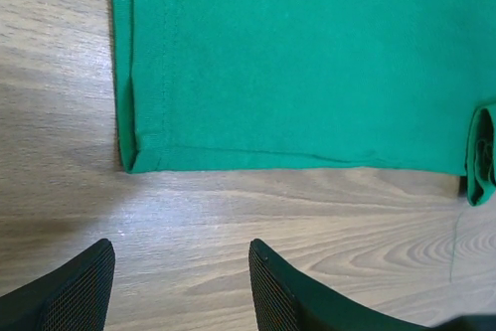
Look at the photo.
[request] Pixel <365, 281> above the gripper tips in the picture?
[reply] no
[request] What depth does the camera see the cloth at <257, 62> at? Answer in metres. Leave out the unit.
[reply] 0.194
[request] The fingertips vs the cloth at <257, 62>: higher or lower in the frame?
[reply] lower
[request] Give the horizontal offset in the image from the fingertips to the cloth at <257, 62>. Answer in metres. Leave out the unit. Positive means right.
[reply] +0.037
